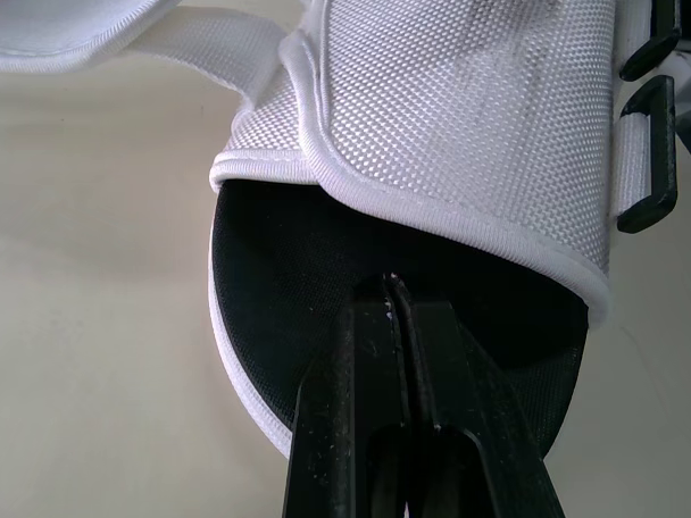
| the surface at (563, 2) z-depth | 100 mm |
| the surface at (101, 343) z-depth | 115 mm |
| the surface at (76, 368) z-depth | 112 mm |
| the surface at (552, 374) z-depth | 107 mm |
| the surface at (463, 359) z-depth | 64 mm |
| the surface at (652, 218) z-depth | 88 mm |
